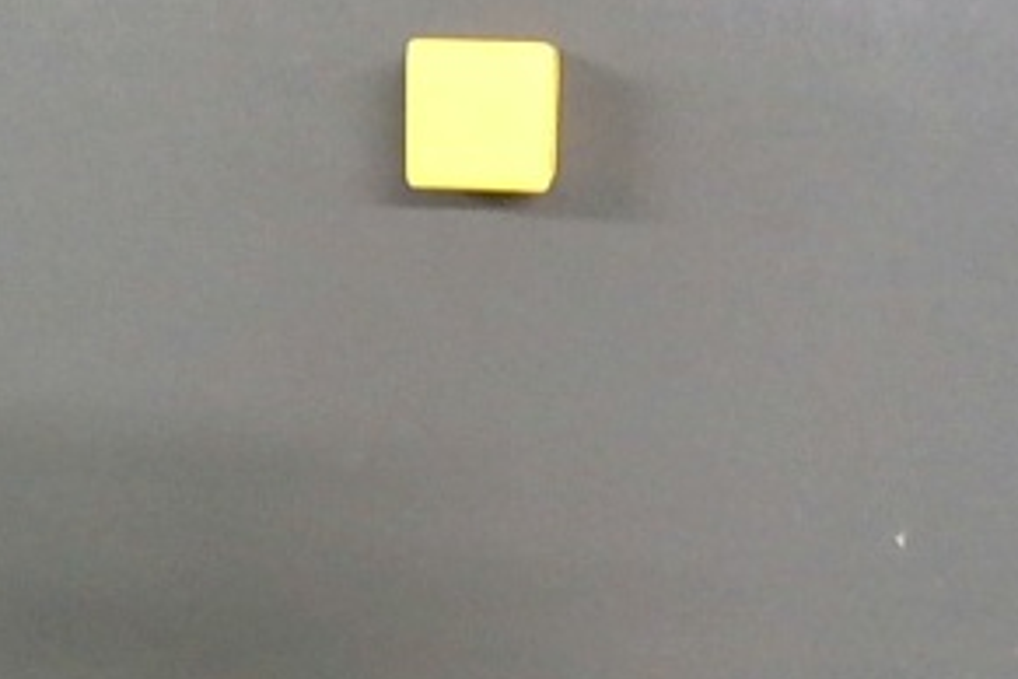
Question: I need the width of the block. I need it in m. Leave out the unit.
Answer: 0.051

